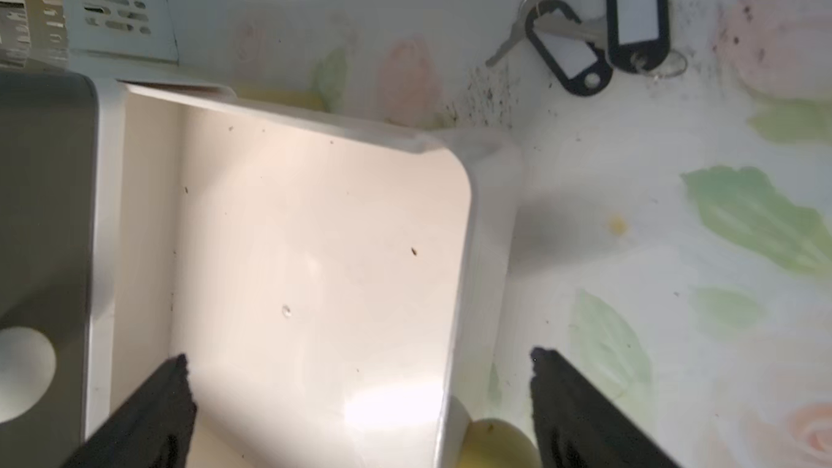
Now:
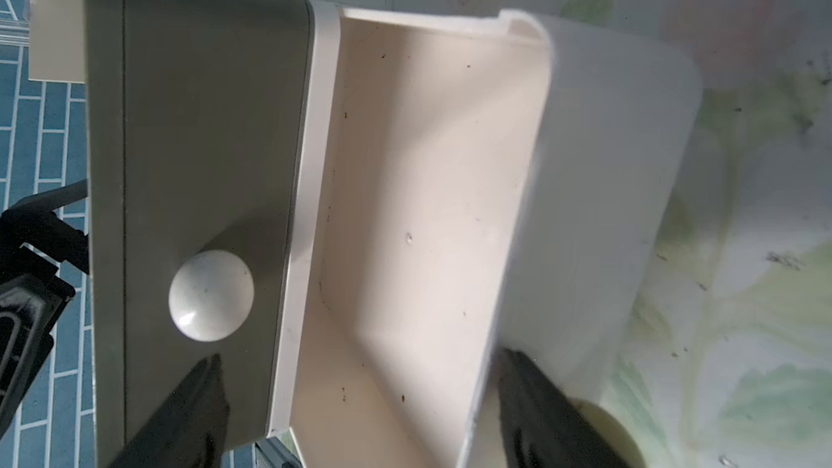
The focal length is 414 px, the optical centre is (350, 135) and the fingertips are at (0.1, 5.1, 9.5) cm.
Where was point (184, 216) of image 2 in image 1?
out of view
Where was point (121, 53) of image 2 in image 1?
out of view
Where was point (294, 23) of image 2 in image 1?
[80, 103]
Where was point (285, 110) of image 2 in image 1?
[76, 180]
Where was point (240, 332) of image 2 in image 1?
[42, 402]
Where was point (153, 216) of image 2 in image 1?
out of view
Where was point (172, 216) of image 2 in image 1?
out of view
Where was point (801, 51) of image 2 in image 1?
[443, 101]
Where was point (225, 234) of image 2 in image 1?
[15, 310]
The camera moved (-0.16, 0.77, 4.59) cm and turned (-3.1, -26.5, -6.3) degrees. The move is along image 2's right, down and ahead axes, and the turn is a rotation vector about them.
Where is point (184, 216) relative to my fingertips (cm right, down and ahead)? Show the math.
In image 1: out of view, so can't triangulate
Estimated depth ≈ 14.9 cm
Right of the camera ≈ -6.0 cm
Down from the camera ≈ 2.7 cm
Offset = (right, down, depth) − fingertips = (-6.0, 2.7, 14.9) − (0.1, 5.1, 9.5) = (-6.1, -2.4, 5.4) cm
Would closing now pinch that exact spot? no
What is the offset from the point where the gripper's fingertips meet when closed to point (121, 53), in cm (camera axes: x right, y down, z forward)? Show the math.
In image 1: out of view, so can't triangulate
Estimated depth ≈ 12.6 cm
Right of the camera ≈ -7.0 cm
Down from the camera ≈ -2.3 cm
Offset = (right, down, depth) − fingertips = (-7.0, -2.3, 12.6) − (0.1, 5.1, 9.5) = (-7.1, -7.4, 3.1) cm
Would closing now pinch that exact spot? no
